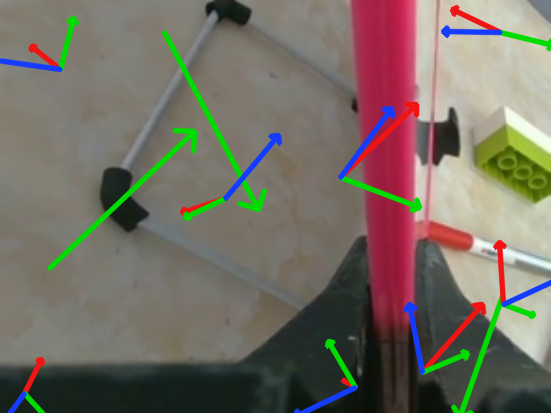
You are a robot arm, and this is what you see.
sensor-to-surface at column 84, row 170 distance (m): 0.261
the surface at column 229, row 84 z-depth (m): 0.326
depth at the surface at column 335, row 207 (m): 0.325
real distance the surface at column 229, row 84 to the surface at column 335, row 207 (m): 0.083
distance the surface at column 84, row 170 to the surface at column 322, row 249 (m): 0.112
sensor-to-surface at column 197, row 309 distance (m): 0.258
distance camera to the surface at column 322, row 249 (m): 0.306
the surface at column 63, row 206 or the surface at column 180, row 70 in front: surface at column 63, row 206
